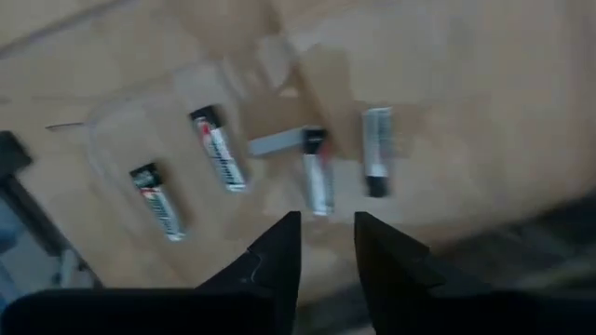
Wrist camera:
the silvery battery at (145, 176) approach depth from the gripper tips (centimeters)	7
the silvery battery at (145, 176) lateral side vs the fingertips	left
